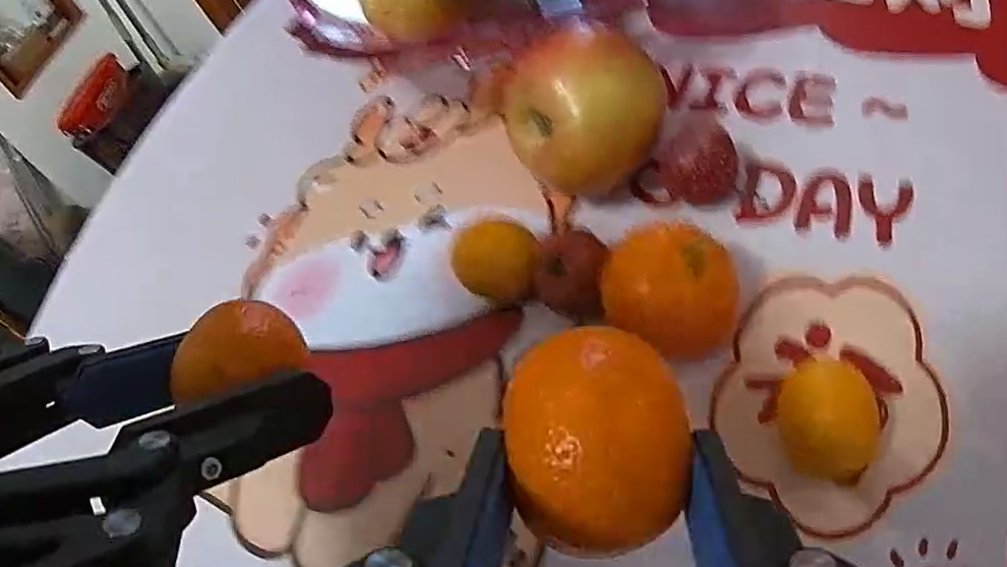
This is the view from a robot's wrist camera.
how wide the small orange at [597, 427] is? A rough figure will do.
3 centimetres
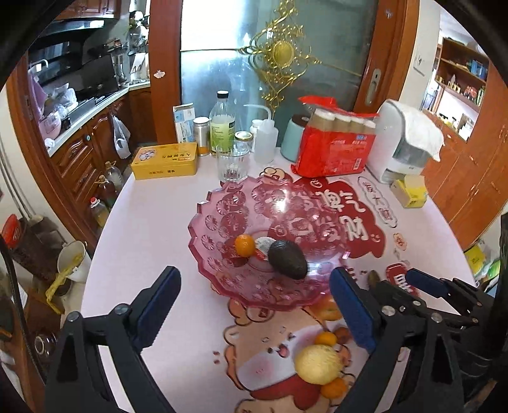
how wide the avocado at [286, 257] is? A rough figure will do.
7 centimetres
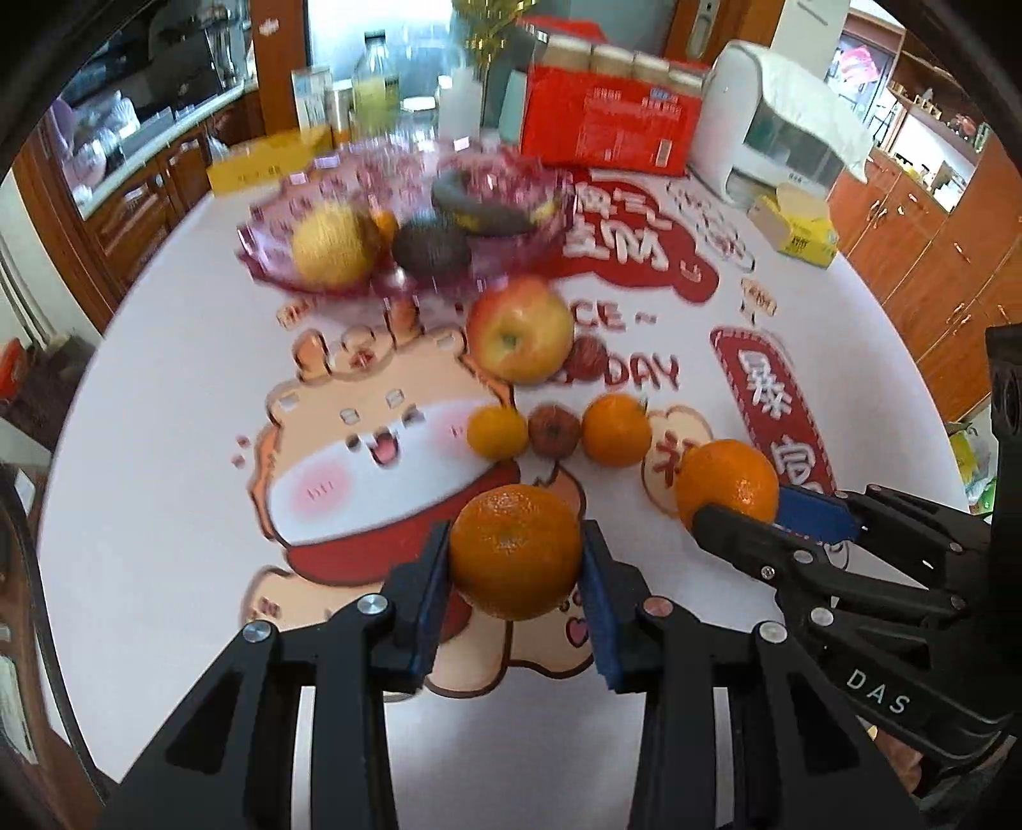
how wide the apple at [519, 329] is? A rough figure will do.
6 centimetres
